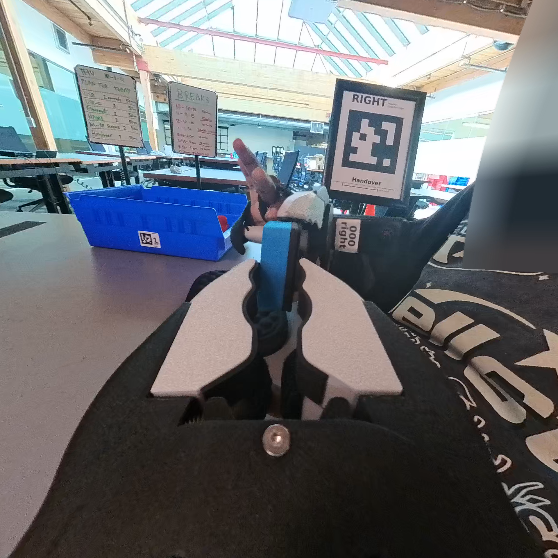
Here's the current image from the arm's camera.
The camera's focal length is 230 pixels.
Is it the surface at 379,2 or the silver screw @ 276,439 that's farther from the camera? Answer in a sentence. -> When the surface at 379,2 and the silver screw @ 276,439 are compared by camera distance, the farther is the surface at 379,2.
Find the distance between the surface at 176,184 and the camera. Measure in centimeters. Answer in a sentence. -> Along the camera's viewing axis, the surface at 176,184 is 173.3 centimeters out.
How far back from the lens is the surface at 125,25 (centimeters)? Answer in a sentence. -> The surface at 125,25 sits 464.0 centimeters from the camera.
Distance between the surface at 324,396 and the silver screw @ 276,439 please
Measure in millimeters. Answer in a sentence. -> As the crow flies, the surface at 324,396 to the silver screw @ 276,439 is 23 millimeters.
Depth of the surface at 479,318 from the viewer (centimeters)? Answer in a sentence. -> From where the picture was taken, the surface at 479,318 is about 22.3 centimeters away.
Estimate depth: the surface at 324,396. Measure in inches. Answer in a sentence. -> Seen from the camera, the surface at 324,396 lies at a depth of 2.8 inches.
